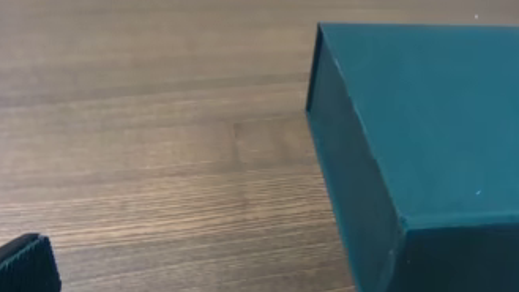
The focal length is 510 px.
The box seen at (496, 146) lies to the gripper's right.
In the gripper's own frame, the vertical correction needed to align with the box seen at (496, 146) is 3.1 in down.
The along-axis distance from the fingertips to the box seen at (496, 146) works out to 6.1 in.
